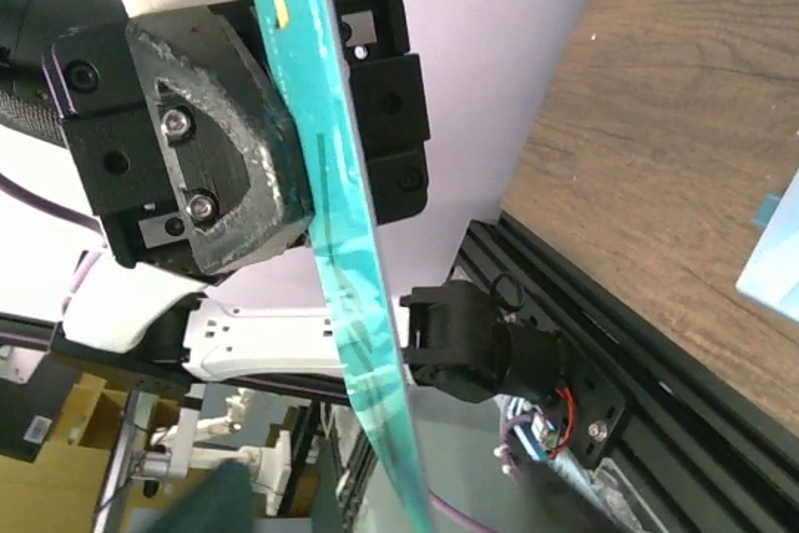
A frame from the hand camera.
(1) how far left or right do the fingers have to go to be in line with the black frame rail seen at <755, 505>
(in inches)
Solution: Right by 8.3 in.
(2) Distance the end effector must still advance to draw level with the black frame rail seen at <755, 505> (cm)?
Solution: Roughly 16.9 cm.
